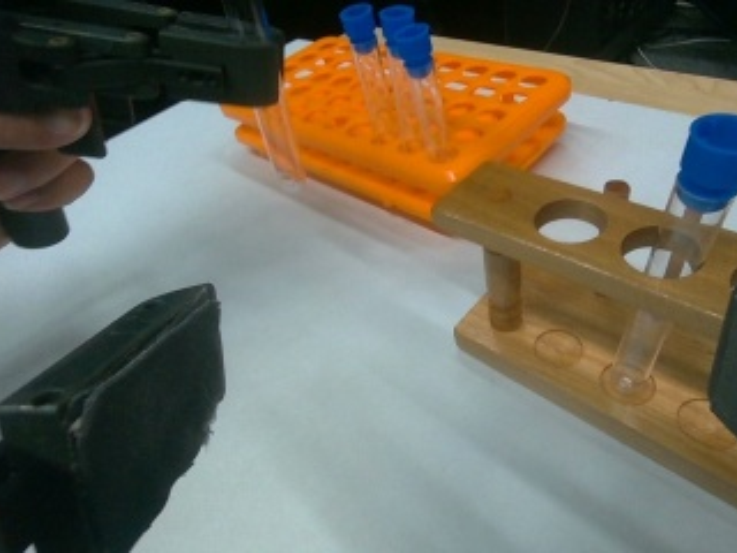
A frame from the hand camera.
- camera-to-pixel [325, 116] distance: 13.3 inches
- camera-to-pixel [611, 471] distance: 7.0 inches
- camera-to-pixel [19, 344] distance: 12.8 inches
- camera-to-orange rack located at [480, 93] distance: 12.4 inches
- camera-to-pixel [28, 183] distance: 8.3 inches
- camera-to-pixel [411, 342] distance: 9.7 inches
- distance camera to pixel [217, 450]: 9.1 inches
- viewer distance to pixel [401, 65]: 9.3 inches
